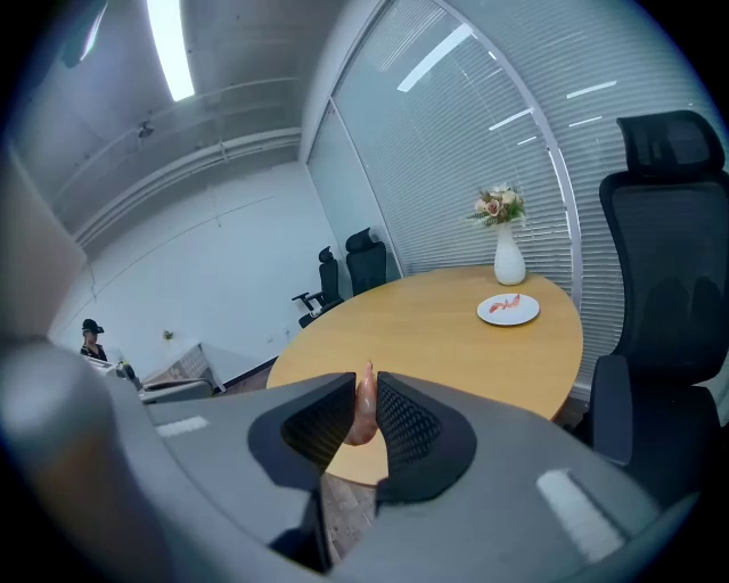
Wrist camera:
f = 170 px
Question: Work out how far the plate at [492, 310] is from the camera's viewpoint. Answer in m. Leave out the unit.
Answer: 0.39

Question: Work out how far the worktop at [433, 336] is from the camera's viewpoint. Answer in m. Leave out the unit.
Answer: 0.40

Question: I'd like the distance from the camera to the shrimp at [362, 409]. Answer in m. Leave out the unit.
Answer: 0.10

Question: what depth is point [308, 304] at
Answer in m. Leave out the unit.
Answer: 2.27

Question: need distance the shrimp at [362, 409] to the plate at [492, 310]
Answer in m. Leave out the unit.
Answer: 0.44

